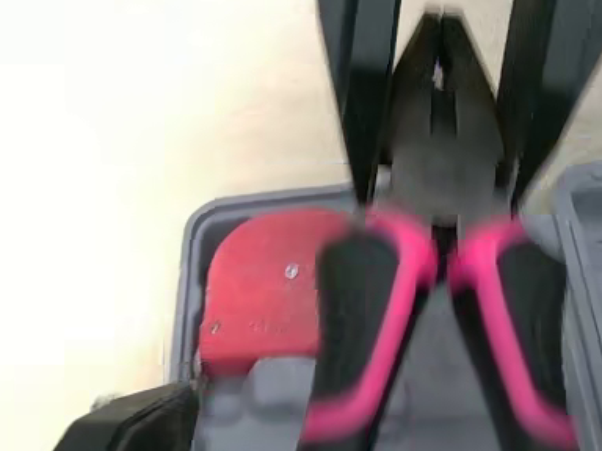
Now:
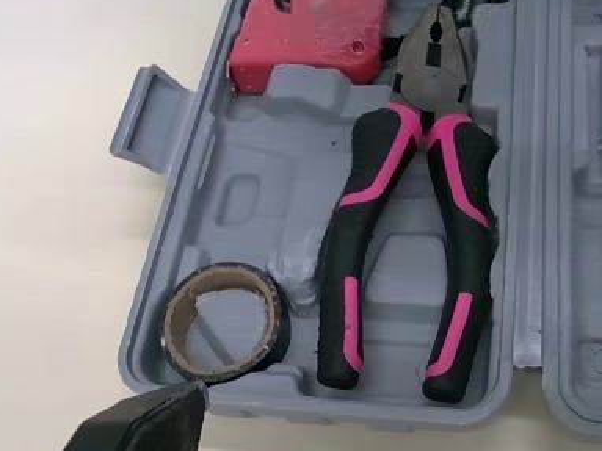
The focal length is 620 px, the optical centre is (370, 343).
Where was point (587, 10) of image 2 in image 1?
[589, 236]
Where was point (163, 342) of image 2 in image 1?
out of view
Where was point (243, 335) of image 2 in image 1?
out of view
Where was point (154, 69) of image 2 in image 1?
[112, 405]
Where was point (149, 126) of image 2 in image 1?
out of view
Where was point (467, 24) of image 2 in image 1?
hidden
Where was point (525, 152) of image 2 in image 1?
out of view
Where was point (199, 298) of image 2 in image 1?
out of view
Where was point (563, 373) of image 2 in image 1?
out of view
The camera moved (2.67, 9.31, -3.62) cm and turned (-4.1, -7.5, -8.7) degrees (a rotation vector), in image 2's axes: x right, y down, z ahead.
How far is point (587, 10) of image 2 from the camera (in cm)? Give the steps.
In image 1: (589, 236)
Lens distortion: small
Without the rotation = (589, 236) rotated by (4.1, 7.5, 8.7) degrees = (707, 226)
Shift in y = 226 − 10 = 216 px
Pixels from centre = 226 − 343 = -117 px
Depth = (focal length × move down − pixels from centre × move ahead) / shift = (620 × 9.31 − (-117) × (-3.62)) / 216 = (5772.2 − 423.54) / 216 = 5348.66 / 216 = 24.8 cm
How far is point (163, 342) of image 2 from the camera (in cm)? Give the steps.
In image 1: out of view, so can't triangulate
Depth ≈ 19.4 cm
